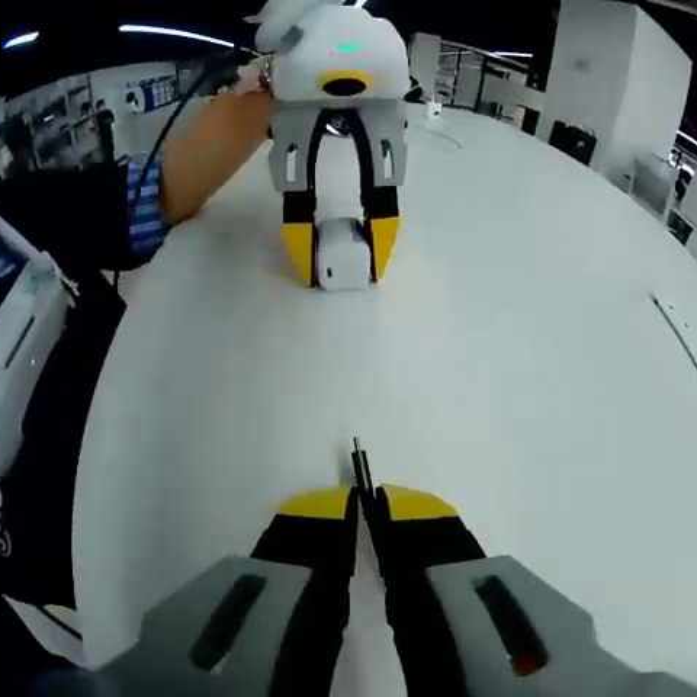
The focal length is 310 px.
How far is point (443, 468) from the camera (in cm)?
14.1
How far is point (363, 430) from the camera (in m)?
0.152
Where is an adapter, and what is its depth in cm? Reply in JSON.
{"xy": [343, 250], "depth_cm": 19.8}
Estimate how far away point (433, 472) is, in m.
0.140
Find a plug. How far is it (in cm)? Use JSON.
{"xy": [357, 465], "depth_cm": 13.0}
